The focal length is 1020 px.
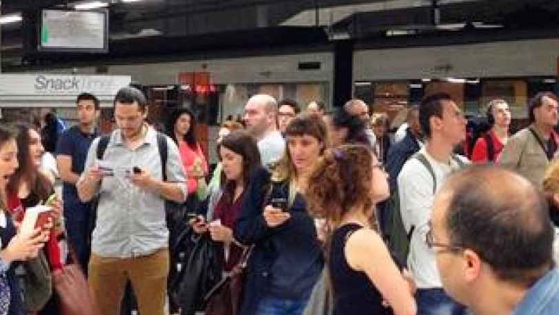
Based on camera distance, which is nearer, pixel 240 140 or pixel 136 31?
pixel 240 140

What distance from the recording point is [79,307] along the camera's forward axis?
4385 mm

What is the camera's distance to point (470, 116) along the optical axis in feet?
37.8

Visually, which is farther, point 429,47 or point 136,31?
point 136,31

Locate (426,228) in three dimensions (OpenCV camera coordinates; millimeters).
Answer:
(601, 289, 4149)

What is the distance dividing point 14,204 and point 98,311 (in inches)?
31.1

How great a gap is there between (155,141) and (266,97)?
0.74 metres

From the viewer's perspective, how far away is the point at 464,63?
12196 mm

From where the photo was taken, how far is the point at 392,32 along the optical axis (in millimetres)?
14262

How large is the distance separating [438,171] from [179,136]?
11.5ft

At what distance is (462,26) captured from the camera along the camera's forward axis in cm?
1350

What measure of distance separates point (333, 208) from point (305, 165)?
68cm

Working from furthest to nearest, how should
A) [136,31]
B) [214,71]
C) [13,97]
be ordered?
[136,31] > [214,71] > [13,97]

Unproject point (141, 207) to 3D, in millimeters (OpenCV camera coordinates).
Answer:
(-699, 253, 5286)

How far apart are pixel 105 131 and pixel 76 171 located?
4.02 meters

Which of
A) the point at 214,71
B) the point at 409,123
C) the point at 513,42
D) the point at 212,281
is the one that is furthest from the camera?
the point at 214,71

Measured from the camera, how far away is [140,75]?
1904 centimetres

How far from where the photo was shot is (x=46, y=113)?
1103 centimetres

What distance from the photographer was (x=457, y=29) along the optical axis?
41.1ft

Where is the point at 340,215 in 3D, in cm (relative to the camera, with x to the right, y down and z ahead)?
(20, 19, 339)

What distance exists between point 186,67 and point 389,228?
12359 millimetres

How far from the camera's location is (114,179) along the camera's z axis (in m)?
5.38

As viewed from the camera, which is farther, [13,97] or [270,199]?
[13,97]
